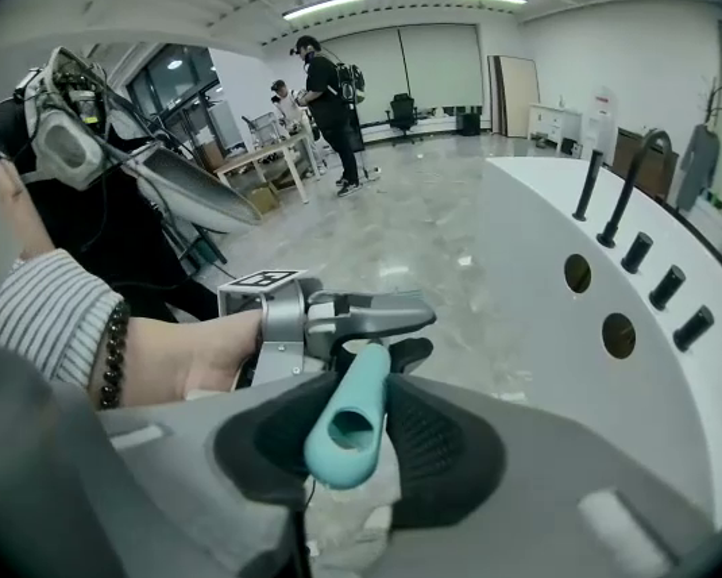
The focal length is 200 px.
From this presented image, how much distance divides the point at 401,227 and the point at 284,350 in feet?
4.96

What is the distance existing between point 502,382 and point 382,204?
1690 millimetres

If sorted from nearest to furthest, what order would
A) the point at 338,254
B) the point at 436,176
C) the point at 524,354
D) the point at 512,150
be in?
the point at 524,354 < the point at 338,254 < the point at 436,176 < the point at 512,150

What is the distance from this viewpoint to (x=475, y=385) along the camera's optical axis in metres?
0.70

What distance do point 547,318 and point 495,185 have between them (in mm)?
594

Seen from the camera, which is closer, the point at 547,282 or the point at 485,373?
the point at 547,282

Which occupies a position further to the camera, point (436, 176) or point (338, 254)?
point (436, 176)

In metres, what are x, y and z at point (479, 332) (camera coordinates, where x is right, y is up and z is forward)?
(0.530, -0.203, 0.834)

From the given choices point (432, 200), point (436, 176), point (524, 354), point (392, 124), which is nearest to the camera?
point (524, 354)

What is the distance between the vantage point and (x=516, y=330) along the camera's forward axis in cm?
76.3

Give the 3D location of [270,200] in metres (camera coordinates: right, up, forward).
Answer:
(-1.152, 1.107, 2.313)

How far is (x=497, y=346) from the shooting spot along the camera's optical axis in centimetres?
77.0

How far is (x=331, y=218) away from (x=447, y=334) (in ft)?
4.89

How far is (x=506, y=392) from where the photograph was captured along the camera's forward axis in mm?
644

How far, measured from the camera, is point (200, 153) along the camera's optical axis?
3779 millimetres

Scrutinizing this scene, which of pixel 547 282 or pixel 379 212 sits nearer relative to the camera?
pixel 547 282

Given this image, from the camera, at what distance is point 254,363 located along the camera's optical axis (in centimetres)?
13.7

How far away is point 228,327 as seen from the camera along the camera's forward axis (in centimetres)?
13.0

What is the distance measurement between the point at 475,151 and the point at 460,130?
1715 millimetres

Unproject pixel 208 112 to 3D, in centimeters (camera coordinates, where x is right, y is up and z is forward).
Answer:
(-378.7, 423.5, 323.1)

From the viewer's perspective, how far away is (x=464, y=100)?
330.6 centimetres

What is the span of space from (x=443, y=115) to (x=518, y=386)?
5469 mm

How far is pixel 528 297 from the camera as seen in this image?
65.8 centimetres
